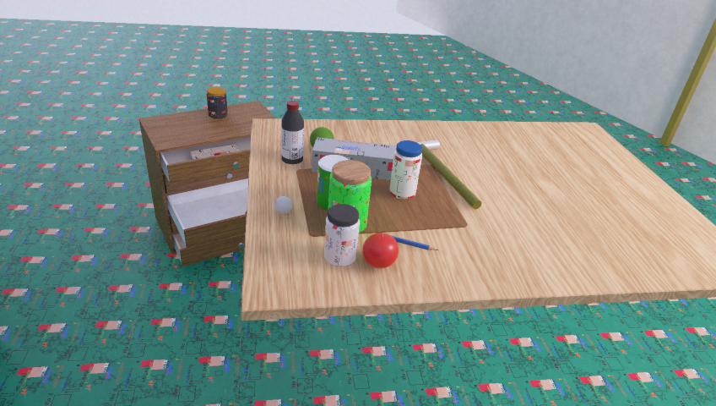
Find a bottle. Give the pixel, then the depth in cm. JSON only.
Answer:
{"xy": [292, 134], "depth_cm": 131.2}

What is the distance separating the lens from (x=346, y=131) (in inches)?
60.70

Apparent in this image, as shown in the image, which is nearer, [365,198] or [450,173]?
[365,198]

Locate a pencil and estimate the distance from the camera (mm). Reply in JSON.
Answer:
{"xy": [414, 244], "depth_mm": 1111}

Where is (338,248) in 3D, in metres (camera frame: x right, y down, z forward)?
(-0.038, 0.087, 1.011)

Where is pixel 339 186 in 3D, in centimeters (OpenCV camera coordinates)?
(-3.7, -3.3, 105.8)

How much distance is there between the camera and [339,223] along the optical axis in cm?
98.2

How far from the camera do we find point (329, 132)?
1.40 meters

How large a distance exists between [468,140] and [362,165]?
22.41 inches

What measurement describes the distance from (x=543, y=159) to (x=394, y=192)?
0.52 m

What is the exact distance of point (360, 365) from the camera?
1987mm

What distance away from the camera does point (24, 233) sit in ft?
8.07

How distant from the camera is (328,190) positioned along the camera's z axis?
45.75 inches

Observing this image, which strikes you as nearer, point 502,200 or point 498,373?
point 502,200

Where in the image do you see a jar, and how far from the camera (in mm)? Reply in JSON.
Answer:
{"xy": [405, 169], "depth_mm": 1205}

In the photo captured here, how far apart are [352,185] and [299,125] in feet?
1.07

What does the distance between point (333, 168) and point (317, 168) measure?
255mm

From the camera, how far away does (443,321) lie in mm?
2208

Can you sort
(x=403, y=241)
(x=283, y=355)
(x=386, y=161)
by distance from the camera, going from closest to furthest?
(x=403, y=241), (x=386, y=161), (x=283, y=355)

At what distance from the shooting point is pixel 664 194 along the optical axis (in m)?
1.38
